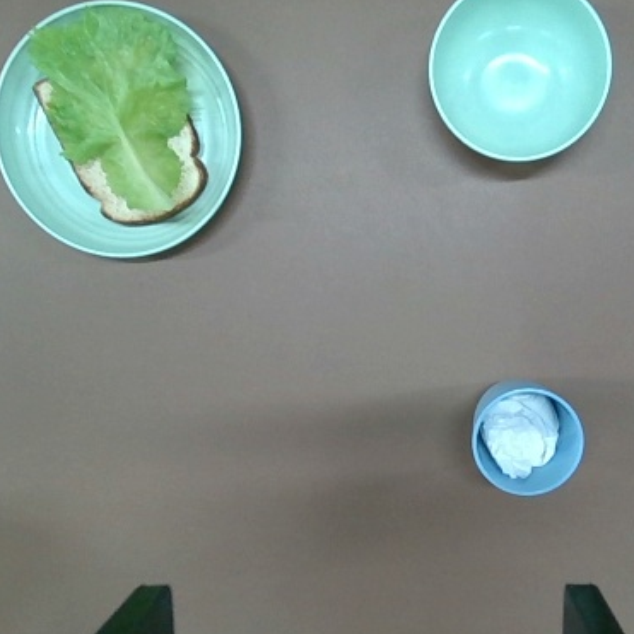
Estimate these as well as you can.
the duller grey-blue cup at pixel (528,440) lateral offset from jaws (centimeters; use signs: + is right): 10.0
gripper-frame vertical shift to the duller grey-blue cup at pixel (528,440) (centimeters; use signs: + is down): 3.8
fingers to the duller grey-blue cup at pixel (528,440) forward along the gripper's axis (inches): 13.6
